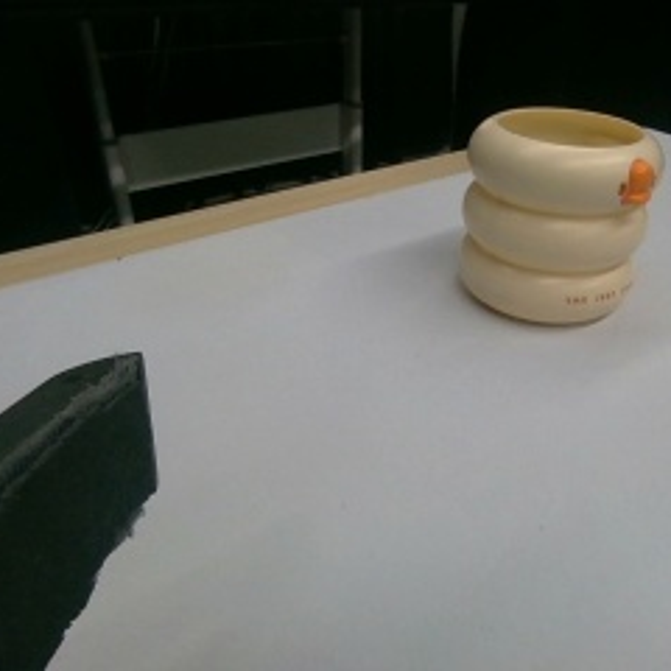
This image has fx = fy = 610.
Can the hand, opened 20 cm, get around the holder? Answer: Yes.
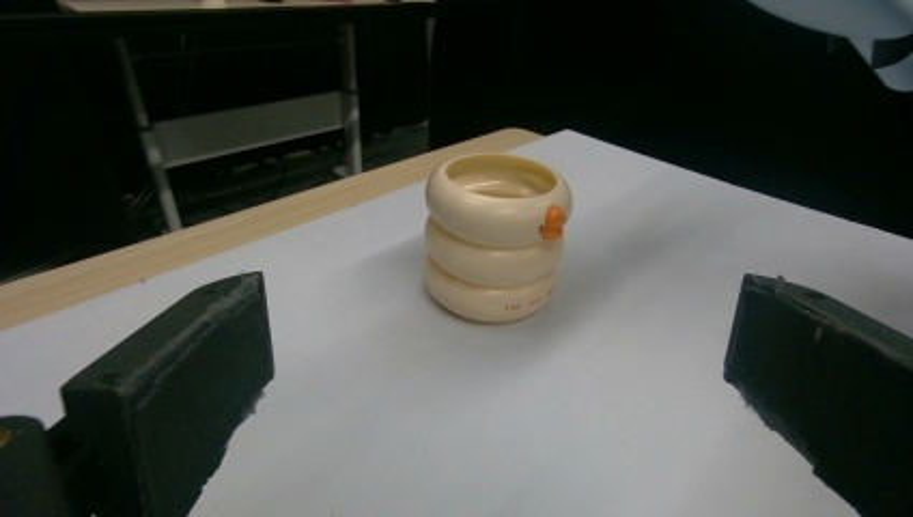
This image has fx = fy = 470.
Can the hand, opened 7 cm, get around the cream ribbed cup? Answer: No.
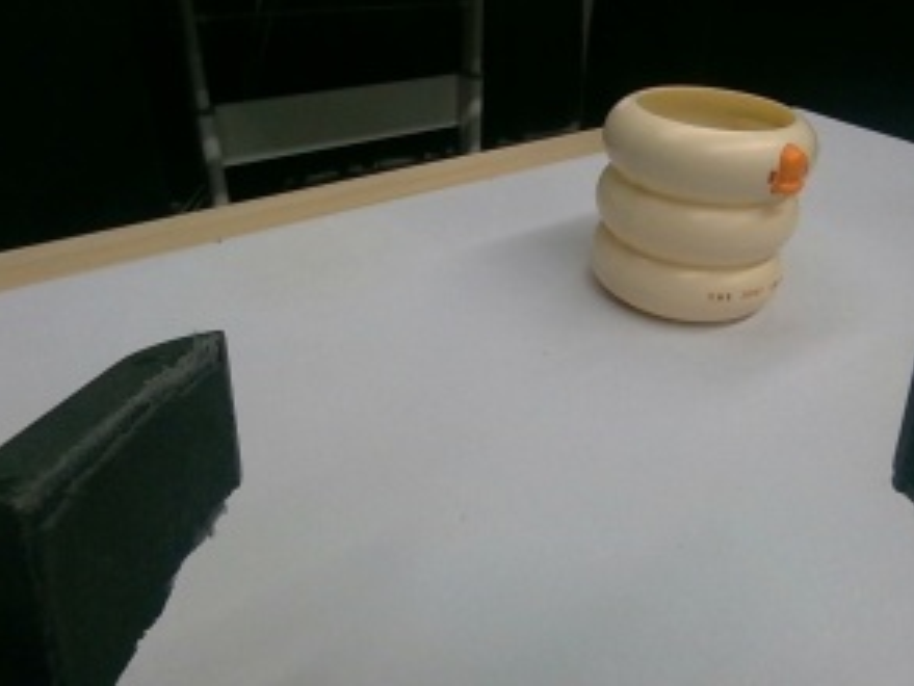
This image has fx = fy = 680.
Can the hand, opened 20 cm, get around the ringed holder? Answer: Yes.
